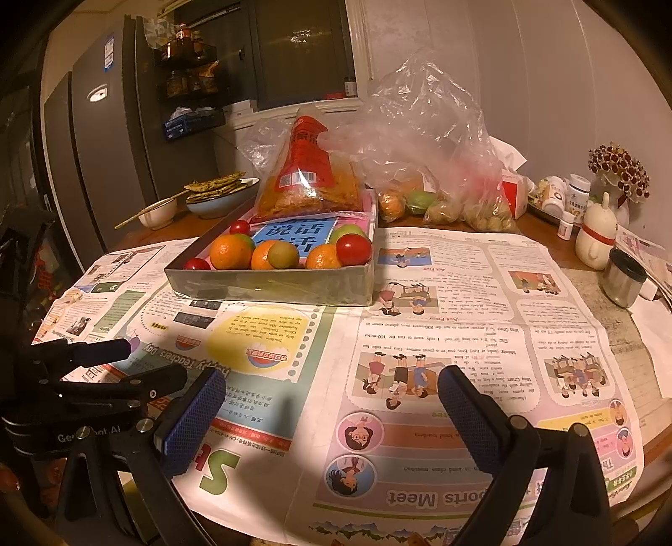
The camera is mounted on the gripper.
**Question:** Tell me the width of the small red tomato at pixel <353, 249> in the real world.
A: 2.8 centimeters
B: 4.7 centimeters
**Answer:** A

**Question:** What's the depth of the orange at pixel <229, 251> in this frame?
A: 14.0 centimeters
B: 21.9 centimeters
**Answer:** B

